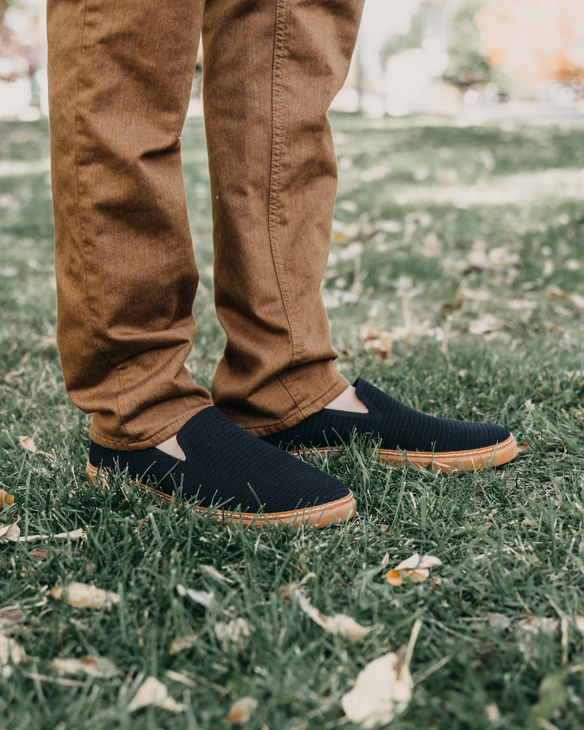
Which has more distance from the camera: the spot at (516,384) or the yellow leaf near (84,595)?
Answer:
The spot at (516,384) is the more distant one.
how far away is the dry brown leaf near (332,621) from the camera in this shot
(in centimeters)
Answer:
That's 96.7 centimeters.
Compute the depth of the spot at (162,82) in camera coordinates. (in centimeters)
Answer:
Its depth is about 106.0 centimeters.
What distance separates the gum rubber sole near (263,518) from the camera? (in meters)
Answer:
I'd estimate 1.111 meters.
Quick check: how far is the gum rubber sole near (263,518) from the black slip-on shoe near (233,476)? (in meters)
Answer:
They're about 0.057 meters apart.
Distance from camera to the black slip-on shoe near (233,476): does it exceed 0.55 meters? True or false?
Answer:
true
